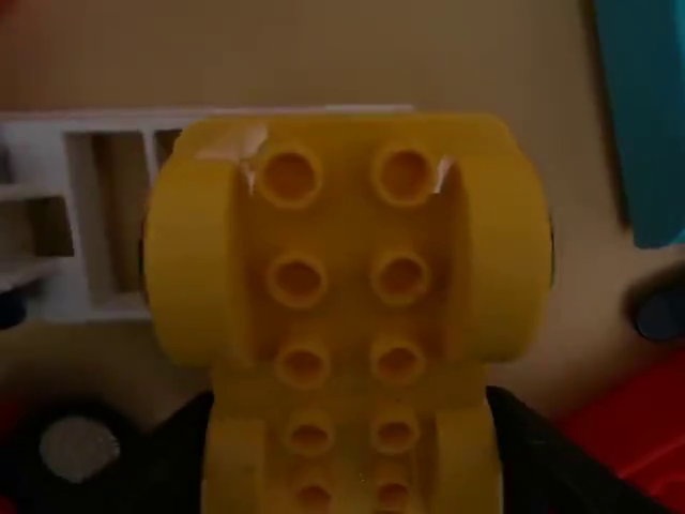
**Next: pixel <440, 425> or pixel <131, 289>, which is closer to the camera?**
pixel <440, 425>

**need distance the knobbly yellow block near <347, 326> to pixel <142, 419>
In meters, please. Digits only.**
0.068

**In terms of distance to the camera, which is greater: the knobbly yellow block near <347, 326> or pixel <142, 419>?**
pixel <142, 419>

**Which of these two is further from the camera: pixel <210, 126>, pixel <126, 307>?**
pixel <126, 307>

**what is distance of pixel <218, 89> to the camera
In meters, please. Digits only.**
0.085

**How far away from the viewer does pixel <384, 406> sit? In meters, please. Digits only.**
0.074

**How far off is pixel <126, 307> from pixel <210, 126>? In meters, please. Digits only.**
0.047

